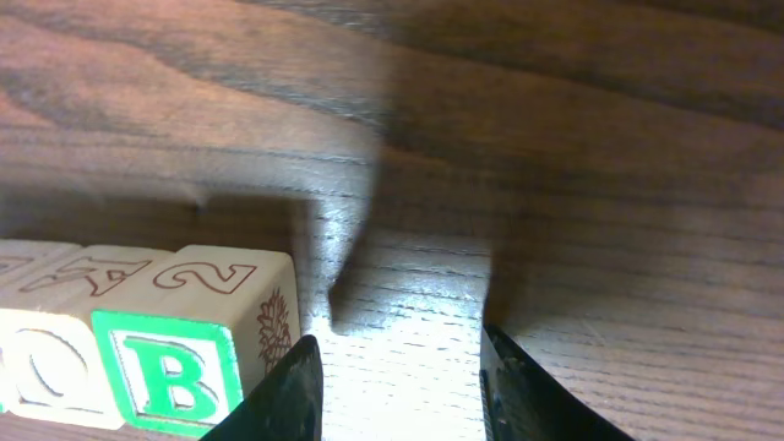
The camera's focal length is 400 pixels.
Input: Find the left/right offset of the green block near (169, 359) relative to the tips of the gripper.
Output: Probably 4.2 cm left.
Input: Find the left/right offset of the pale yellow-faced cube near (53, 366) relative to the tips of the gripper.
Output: Probably 7.0 cm left.
